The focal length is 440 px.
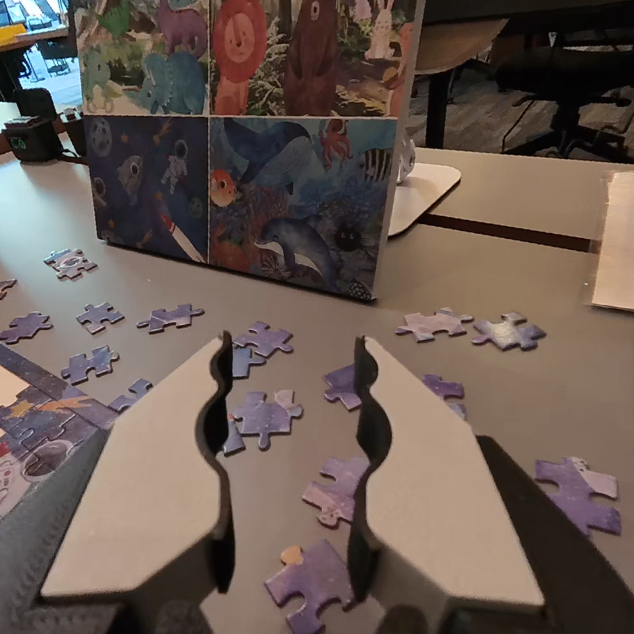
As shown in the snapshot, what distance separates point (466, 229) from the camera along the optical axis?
38.5 centimetres

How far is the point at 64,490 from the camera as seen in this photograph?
0.072 metres

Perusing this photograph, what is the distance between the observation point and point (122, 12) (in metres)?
0.372

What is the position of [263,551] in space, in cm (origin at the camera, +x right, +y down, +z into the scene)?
(-2.2, 10.2, 17.4)

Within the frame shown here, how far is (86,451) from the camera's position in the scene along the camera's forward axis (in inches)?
3.21

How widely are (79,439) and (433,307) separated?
23.6 cm

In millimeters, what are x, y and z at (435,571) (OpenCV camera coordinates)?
(18, 39, 62)

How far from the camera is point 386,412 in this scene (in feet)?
0.318

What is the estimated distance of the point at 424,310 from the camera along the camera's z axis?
302mm

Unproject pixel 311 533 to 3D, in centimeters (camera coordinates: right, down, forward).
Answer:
(-0.2, 9.6, 17.9)

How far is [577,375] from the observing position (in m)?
0.239

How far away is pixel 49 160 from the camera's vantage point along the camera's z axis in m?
0.725

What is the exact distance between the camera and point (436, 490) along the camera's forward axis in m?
0.076
